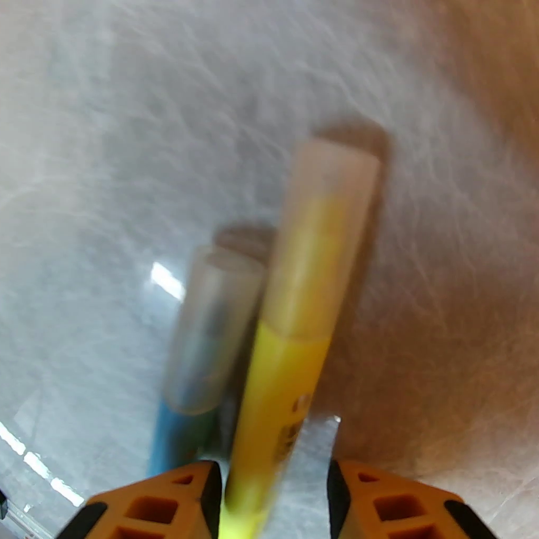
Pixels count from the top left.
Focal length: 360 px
The lateral correction needed for the blue pen at <226, 279> is to the left.
To bring the jaws onto the yellow pen at <333, 182> vertically in the wrist view, the gripper should travel 74 mm up.
Only counting the approach direction, the yellow pen at <333, 182> is forward of the fingertip plane by 6 mm.
Aligning the TCP with the yellow pen at <333, 182> requires a shift to the right.
From the look of it, the blue pen at <226, 279> is 74 mm from the camera.
